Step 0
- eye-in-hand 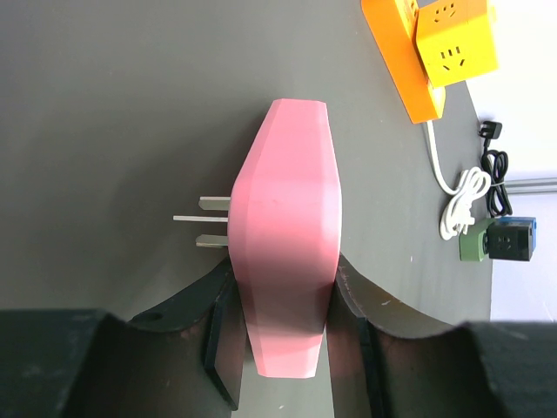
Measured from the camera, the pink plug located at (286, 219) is 92 mm away.
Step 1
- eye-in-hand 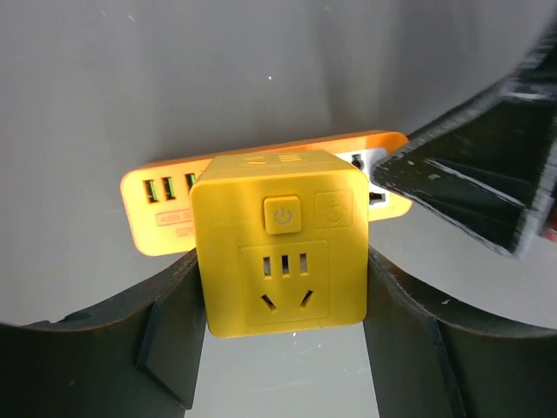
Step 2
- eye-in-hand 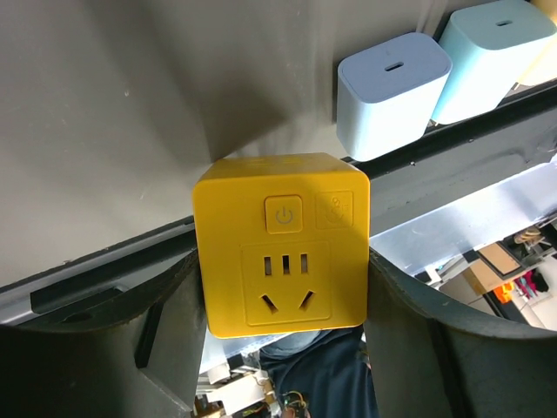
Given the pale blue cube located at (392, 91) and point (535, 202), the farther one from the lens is point (535, 202).
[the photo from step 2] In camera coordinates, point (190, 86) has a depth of 123 mm.
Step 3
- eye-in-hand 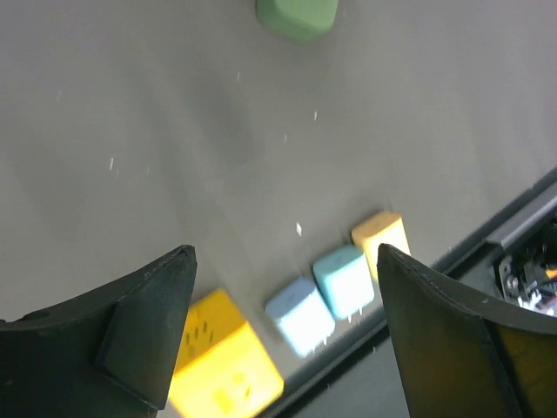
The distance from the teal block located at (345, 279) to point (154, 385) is 191 mm.
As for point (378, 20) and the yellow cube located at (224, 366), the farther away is point (378, 20).
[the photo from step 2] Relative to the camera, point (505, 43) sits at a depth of 134 mm.
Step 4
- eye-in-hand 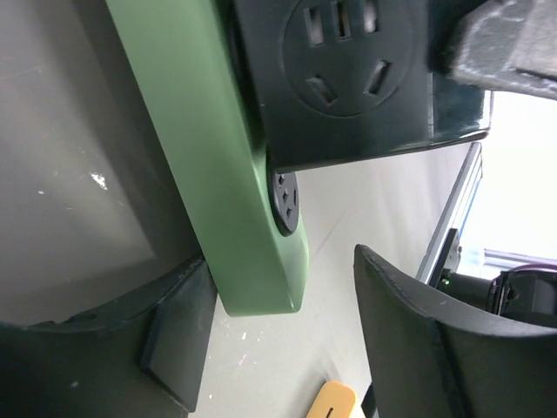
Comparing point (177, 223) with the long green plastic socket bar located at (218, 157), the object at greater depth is point (177, 223).
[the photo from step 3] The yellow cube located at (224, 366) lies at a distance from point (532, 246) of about 403 mm.
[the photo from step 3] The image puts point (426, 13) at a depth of 293 mm.
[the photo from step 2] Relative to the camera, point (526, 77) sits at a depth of 164 mm.
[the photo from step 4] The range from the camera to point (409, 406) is 83 mm.
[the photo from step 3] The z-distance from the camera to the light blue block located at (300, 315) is 259 mm.
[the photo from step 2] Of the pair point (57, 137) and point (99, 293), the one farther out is point (99, 293).
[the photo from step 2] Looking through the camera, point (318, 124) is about 172 mm away.
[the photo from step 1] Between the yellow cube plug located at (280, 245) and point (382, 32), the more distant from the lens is point (382, 32).
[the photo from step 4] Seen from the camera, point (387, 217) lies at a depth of 311 mm.
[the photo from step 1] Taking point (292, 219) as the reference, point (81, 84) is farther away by 81 mm.
